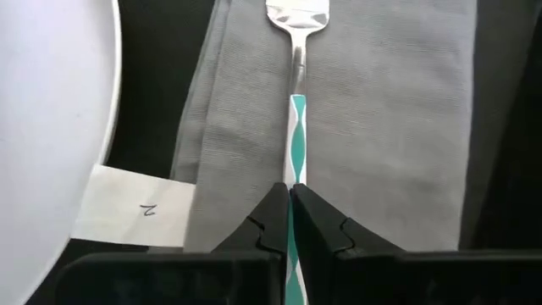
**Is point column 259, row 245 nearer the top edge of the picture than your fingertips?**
No

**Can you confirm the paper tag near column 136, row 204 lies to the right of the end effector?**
No

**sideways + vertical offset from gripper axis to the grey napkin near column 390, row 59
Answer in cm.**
4.4 centimeters right, 5.1 centimeters up

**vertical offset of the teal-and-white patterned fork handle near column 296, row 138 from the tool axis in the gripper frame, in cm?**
2.2 centimeters up

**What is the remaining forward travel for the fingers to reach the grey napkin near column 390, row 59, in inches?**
Approximately 1.3 inches

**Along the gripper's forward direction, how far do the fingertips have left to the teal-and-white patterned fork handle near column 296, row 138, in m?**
Approximately 0.009 meters

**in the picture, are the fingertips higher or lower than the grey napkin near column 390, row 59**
Lower

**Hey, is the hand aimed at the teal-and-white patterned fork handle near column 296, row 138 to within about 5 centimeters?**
Yes

